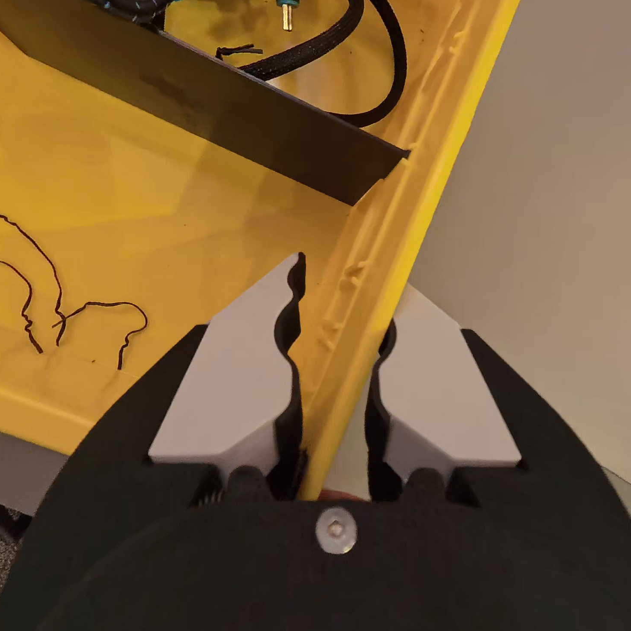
In this picture, how far from the camera is the grey table located at (x=591, y=192)? Round it. Tell me briefly.
That's 0.20m.

In this picture, how far from the camera is the yellow bin located at (x=471, y=36)? Round it. Tell me briefly.
That's 0.11m.

In this picture, how far from the camera is point (x=491, y=324)? Round it. Tell me briefly.
That's 0.20m.

In this picture, how far from the camera is point (x=117, y=414)? Round it. Tell me briefly.
That's 0.07m.

